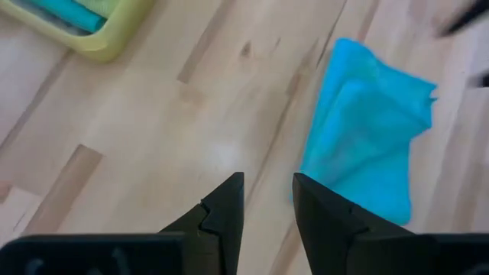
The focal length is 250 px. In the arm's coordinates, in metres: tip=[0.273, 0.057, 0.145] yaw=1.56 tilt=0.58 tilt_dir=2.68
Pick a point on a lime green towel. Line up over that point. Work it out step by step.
Lime green towel: at (104, 11)
Where the gripper would land: (217, 182)
Error right in the picture ≈ -0.101 m
Error up in the picture ≈ 0.133 m
Picture right, in the arm's axes = (cos(yaw), sin(yaw)) = (cos(1.56), sin(1.56)) = (0.011, 1.000)
Picture up, in the arm's axes = (-sin(yaw), cos(yaw)) = (-1.000, 0.011)
Move = error right * picture right + error up * picture up = -0.101 * (0.011, 1.000) + 0.133 * (-1.000, 0.011) = (-0.134, -0.100) m
Goal = tip + move = (0.273, 0.057) + (-0.134, -0.100) = (0.139, -0.043) m
Distance to move = sqrt((-0.134)^2 + (-0.100)^2) = 0.167 m
Lined up before the move (within 0.02 m)? 0.167 >= 0.02, so no
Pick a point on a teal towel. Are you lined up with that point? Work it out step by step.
Teal towel: at (372, 114)
Where the gripper would land: (217, 182)
Error right in the picture ≈ 0.179 m
Error up in the picture ≈ 0.078 m
Picture right, in the arm's axes = (cos(yaw), sin(yaw)) = (cos(1.56), sin(1.56)) = (0.011, 1.000)
Picture up, in the arm's axes = (-sin(yaw), cos(yaw)) = (-1.000, 0.011)
Move = error right * picture right + error up * picture up = 0.179 * (0.011, 1.000) + 0.078 * (-1.000, 0.011) = (-0.076, 0.180) m
Goal = tip + move = (0.273, 0.057) + (-0.076, 0.180) = (0.197, 0.237) m
Distance to move = sqrt((-0.076)^2 + 0.180^2) = 0.195 m
Lined up (within 0.02 m)? 0.195 >= 0.02, so no
